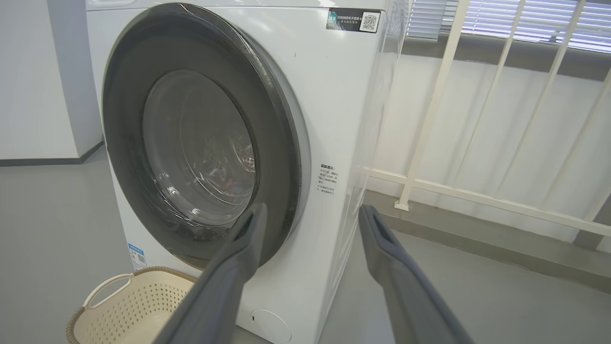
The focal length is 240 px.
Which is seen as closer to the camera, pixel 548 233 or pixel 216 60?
pixel 216 60

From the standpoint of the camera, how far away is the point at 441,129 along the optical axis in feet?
3.26

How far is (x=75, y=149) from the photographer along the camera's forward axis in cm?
124.9

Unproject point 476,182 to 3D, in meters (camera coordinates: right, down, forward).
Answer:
(0.743, 0.049, 1.005)

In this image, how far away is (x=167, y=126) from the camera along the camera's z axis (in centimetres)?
48.5

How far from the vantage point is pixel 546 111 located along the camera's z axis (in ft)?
2.80

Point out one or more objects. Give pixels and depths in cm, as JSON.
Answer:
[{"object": "white railing", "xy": [439, 93], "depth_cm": 89.9}]

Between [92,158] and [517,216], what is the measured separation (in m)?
2.31

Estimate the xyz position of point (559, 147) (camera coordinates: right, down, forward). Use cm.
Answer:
(98.9, -9.3, 86.7)

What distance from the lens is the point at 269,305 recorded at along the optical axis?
0.48m

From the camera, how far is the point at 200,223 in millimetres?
471

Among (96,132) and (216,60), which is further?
(96,132)

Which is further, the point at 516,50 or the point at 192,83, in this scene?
the point at 516,50

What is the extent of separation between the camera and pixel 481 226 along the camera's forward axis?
1023 mm

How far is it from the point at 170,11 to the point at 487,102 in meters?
1.07

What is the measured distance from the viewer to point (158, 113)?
47.3 centimetres

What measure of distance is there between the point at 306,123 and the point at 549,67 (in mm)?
1064

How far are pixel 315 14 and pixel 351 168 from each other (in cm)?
21.3
